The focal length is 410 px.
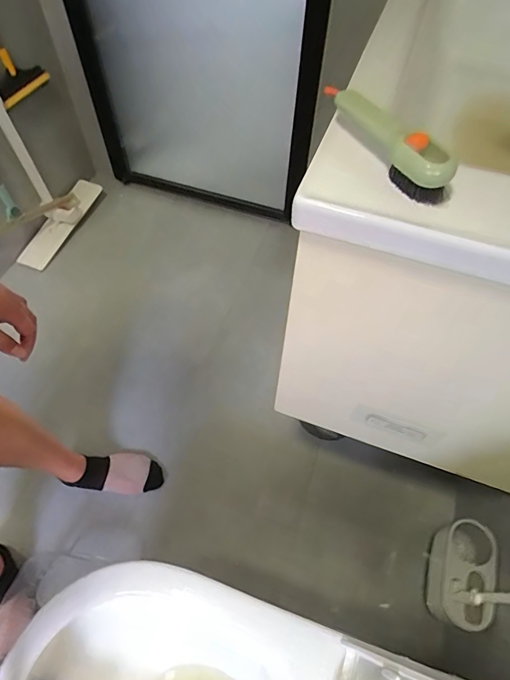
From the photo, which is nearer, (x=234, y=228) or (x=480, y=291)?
(x=480, y=291)

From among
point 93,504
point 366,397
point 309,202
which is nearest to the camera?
point 309,202

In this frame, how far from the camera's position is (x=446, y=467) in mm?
764

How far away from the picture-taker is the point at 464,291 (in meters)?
0.434

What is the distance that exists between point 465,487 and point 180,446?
0.747 meters

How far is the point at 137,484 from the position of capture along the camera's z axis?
1062 millimetres

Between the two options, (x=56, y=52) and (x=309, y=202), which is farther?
(x=56, y=52)

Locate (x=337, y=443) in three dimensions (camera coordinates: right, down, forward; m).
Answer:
(0.232, 0.292, 1.167)

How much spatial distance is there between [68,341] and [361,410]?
3.385 feet

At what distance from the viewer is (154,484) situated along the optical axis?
1088 millimetres

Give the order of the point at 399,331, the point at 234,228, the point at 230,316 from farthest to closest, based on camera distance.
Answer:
the point at 234,228 > the point at 230,316 > the point at 399,331

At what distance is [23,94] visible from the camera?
4.008 ft

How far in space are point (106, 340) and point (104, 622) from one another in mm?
891

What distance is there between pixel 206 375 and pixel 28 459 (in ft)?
1.854

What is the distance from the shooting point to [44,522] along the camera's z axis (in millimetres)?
1046

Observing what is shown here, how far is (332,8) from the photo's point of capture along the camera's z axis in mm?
1021

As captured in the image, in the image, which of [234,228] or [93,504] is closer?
[93,504]

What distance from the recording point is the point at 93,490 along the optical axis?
107.2 centimetres

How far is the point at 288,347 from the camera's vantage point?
659 millimetres

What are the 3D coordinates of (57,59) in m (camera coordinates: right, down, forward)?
(-0.647, -0.921, 1.361)

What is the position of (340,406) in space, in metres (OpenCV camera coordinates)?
(0.152, 0.118, 0.735)

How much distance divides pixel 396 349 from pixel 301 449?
0.678m

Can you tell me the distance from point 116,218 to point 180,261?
12.75 inches
